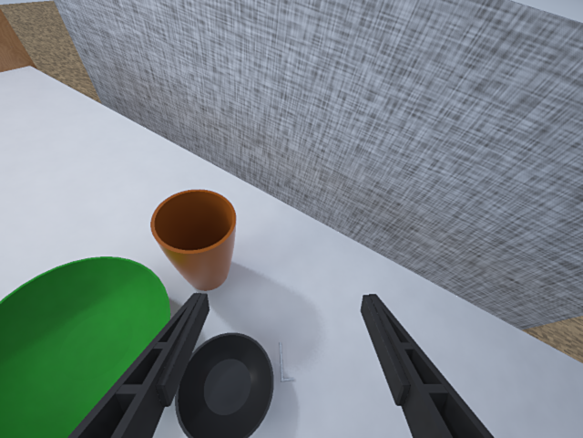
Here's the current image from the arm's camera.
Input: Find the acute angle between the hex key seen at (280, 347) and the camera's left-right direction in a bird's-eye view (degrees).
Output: 85°
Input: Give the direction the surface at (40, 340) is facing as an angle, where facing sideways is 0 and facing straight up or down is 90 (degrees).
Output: 58°
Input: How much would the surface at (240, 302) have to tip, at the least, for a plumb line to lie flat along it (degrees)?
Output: 90°
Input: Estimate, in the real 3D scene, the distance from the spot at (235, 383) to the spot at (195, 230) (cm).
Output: 21.6 cm
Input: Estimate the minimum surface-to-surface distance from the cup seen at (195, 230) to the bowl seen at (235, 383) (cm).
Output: 7.1 cm
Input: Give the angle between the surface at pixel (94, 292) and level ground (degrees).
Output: 37°
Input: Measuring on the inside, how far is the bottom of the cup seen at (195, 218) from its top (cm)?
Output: 14.4 cm
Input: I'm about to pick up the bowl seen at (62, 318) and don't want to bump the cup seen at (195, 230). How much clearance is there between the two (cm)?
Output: 2.3 cm
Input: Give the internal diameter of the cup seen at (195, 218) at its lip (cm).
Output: 8.6 cm
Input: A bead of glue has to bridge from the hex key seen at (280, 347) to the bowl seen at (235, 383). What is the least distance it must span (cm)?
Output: 2.7 cm
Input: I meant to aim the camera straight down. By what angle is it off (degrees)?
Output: 38°
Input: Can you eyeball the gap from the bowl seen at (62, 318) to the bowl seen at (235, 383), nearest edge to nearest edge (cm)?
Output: 2.9 cm
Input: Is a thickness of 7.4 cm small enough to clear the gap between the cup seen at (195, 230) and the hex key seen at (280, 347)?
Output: Yes
